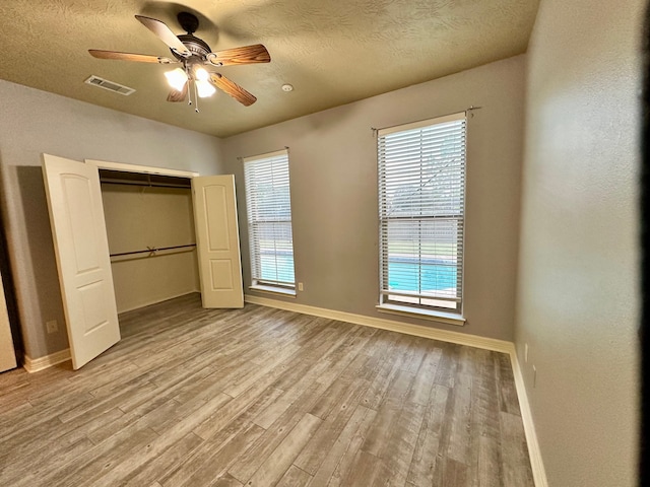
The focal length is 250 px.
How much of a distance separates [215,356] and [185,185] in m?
3.45

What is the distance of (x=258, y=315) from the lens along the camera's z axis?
3.64m

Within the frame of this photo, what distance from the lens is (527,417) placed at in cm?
156

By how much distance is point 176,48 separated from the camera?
1.63m

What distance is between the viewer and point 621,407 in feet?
1.94

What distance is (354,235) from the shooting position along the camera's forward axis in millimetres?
3164

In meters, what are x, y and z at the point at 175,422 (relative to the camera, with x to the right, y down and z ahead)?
(-1.03, 1.24, 1.73)

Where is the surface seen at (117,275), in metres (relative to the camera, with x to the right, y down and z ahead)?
(-3.26, 0.50, 3.93)

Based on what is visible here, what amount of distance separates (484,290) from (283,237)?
2.66 meters

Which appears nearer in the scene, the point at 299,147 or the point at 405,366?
the point at 405,366

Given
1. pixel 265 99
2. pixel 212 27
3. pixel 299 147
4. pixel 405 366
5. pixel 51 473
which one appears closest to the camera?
pixel 51 473

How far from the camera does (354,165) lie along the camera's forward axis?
3061 mm

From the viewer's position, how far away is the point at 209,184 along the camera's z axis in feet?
12.4

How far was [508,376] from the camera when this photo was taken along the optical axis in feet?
6.79

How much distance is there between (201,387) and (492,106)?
3.58 meters

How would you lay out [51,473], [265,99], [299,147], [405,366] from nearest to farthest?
[51,473] < [405,366] < [265,99] < [299,147]

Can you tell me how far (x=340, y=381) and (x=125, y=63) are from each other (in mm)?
3226

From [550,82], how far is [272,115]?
2872 millimetres

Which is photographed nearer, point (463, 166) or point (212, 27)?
point (212, 27)

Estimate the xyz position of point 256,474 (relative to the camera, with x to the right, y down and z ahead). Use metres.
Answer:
(-0.37, 1.26, 1.36)

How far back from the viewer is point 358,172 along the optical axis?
3.05 meters

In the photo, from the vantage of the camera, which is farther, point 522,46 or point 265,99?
point 265,99

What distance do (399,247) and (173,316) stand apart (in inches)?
133
